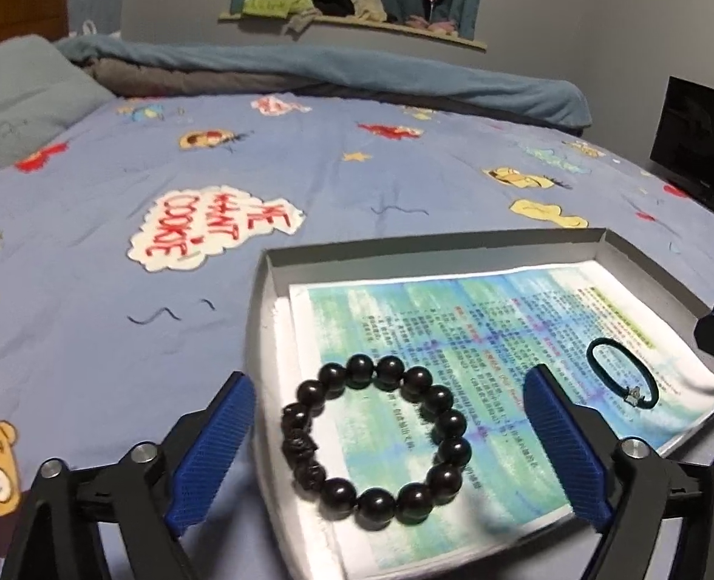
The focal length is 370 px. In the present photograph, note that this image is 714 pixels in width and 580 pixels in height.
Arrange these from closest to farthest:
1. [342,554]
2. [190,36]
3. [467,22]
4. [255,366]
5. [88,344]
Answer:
1. [342,554]
2. [255,366]
3. [88,344]
4. [190,36]
5. [467,22]

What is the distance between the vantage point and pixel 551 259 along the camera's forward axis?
0.921ft

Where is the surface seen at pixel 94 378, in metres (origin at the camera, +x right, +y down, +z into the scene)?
(-0.142, 0.048, 0.161)

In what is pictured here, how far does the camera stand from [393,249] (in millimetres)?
244

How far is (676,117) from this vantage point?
3.473 feet

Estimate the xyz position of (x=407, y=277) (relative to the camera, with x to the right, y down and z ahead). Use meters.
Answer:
(0.035, -0.008, 0.256)

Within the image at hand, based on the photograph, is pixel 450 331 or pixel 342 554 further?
pixel 450 331

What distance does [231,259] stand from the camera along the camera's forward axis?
262mm

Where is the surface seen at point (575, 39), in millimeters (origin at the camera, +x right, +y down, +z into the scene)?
(1462, -1719, 1805)

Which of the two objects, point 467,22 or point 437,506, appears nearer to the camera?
point 437,506

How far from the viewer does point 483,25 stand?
1.781 meters

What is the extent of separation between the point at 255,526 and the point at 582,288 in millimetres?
276

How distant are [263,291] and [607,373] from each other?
209 mm

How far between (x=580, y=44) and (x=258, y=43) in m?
2.069

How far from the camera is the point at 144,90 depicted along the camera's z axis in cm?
83.7

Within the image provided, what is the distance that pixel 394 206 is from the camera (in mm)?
365

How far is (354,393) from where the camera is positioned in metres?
0.178

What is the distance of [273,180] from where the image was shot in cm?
40.3

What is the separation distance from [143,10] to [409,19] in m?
1.776

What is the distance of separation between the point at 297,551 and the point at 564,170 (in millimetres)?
707

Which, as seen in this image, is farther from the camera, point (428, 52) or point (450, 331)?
point (428, 52)

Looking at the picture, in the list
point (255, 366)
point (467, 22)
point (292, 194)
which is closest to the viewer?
point (255, 366)

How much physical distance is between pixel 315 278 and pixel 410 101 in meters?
0.944
